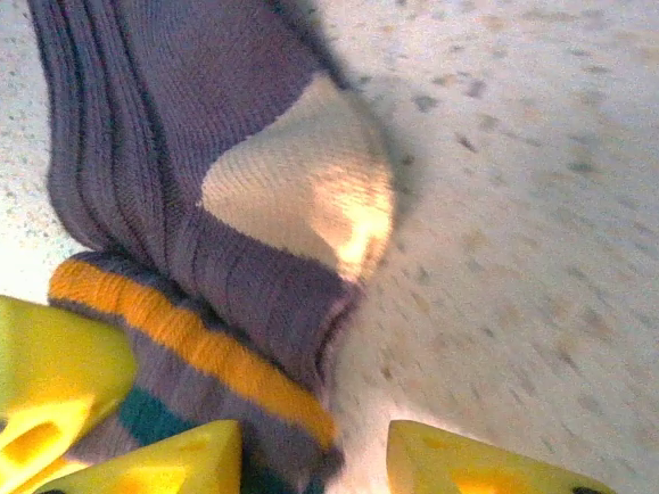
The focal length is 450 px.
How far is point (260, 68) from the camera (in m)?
0.103
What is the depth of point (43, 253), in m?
0.174
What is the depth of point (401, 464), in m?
0.080
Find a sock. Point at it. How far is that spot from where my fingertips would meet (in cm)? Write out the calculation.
Where the fingertips would meet: at (314, 443), depth ≈ 9.3 cm
Sock: at (213, 159), depth ≈ 10.8 cm
Ahead = object depth - fingertip depth = 10.8 - 9.3 = 1.5 cm
Right of the fingertips ≈ -2.4 cm
Down from the fingertips ≈ -6.3 cm
Total distance = sqrt(ahead^2 + right^2 + down^2) = sqrt(1.5^2 + (-2.4)^2 + (-6.3)^2) = 6.9 cm
